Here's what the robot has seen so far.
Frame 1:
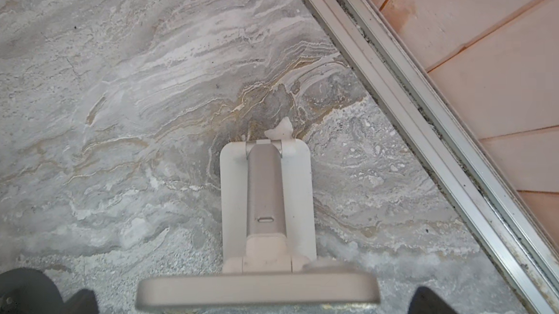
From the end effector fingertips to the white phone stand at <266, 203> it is 0.088 m.
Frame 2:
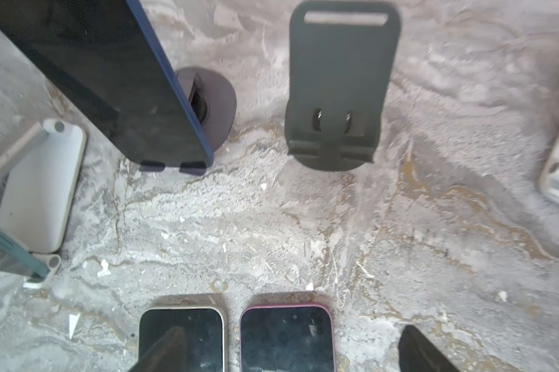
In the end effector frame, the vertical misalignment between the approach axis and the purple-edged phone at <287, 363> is 0.106 m down.
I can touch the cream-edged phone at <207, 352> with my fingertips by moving 0.063 m to the left, 0.105 m down and 0.066 m forward.
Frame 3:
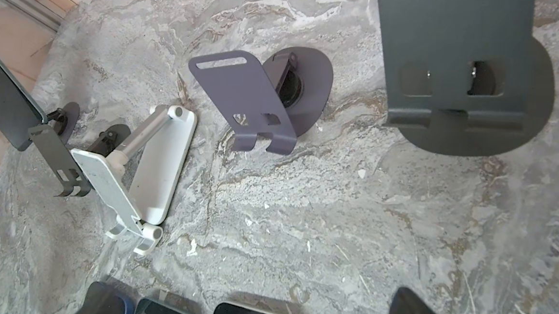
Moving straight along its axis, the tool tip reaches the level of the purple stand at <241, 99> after 0.152 m.
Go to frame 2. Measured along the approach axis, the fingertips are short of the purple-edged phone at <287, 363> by 0.058 m.
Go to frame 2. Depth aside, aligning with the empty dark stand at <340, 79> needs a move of 0.031 m to the right and 0.074 m up.
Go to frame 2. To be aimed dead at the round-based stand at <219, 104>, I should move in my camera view up.
